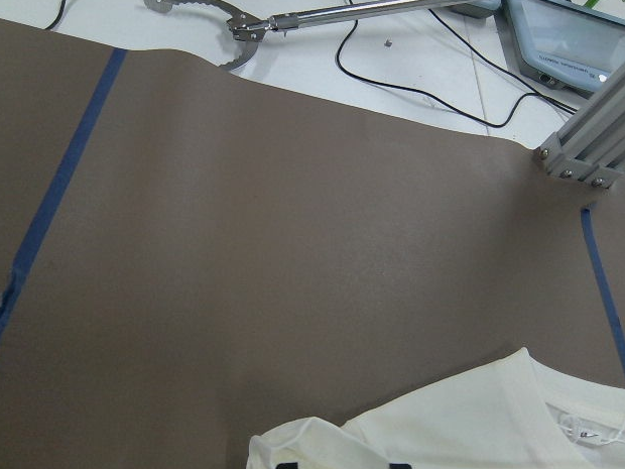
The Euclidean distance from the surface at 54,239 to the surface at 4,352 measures 68 mm.
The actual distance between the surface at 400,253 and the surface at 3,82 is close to 299 mm.
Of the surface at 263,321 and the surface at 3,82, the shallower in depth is the surface at 263,321.
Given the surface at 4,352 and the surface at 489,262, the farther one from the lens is the surface at 489,262.
